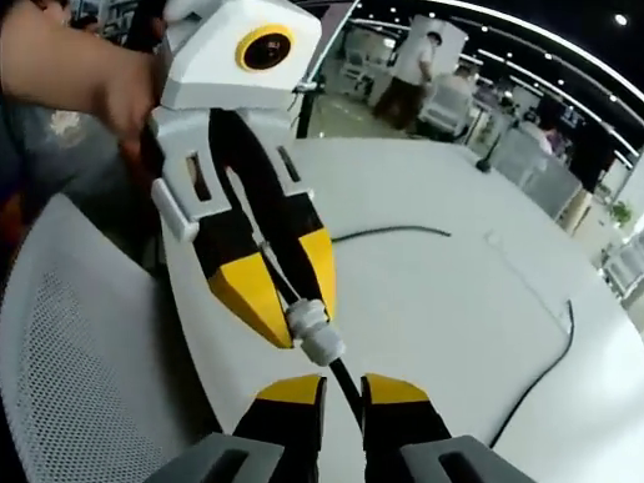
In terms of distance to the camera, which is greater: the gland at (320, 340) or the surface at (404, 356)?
The surface at (404, 356).

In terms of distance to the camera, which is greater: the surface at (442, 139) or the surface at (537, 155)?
The surface at (442, 139).

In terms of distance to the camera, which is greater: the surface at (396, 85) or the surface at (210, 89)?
The surface at (396, 85).

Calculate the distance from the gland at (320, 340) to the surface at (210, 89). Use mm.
129 millimeters.

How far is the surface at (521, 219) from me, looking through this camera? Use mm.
645 millimeters.

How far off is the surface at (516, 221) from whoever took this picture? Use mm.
616 millimeters.

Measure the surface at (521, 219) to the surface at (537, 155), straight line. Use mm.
539 millimeters.

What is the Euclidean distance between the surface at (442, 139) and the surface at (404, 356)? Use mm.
3165 millimeters.

